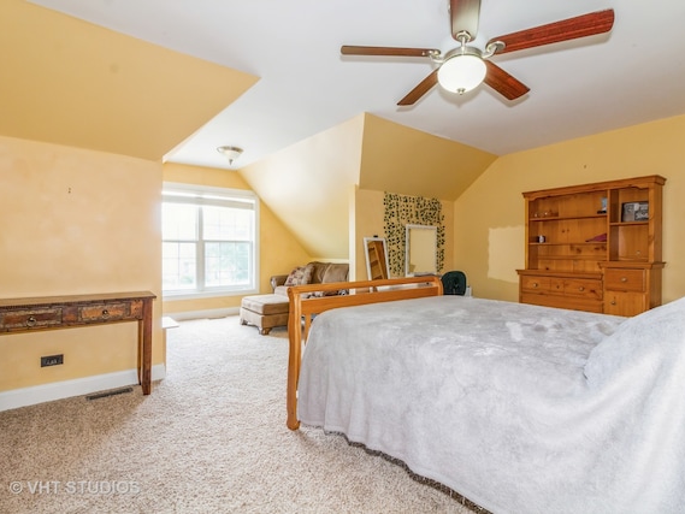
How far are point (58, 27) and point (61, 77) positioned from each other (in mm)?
382

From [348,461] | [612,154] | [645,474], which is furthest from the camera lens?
[612,154]

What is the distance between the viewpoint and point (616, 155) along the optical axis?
4133mm

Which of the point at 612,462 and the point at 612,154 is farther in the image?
the point at 612,154

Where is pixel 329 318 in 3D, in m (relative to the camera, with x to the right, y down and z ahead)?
(-0.08, 0.39, 2.19)

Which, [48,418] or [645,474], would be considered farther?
[48,418]

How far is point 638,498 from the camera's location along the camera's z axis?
0.98 meters

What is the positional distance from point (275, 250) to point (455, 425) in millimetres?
6004

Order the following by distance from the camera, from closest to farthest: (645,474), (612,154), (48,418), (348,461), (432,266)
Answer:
(645,474) < (348,461) < (48,418) < (612,154) < (432,266)

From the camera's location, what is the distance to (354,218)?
191 inches

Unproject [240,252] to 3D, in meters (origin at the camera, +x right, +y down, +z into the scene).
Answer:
(-1.95, -0.09, 6.77)

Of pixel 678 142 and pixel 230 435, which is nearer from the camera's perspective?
pixel 230 435

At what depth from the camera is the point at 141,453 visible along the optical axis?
84.3 inches

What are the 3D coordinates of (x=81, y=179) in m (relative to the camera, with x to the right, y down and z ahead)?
(-2.22, -0.66, 3.05)

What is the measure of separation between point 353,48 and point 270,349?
135 inches

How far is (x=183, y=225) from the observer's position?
6173 millimetres

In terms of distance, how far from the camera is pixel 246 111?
12.3ft

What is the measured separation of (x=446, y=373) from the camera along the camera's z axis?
4.87 ft

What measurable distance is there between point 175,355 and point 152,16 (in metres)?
3.31

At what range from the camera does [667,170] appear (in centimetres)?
377

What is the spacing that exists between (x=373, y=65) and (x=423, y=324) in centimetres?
210

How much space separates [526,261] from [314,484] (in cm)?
409

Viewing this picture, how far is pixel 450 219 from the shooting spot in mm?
5985
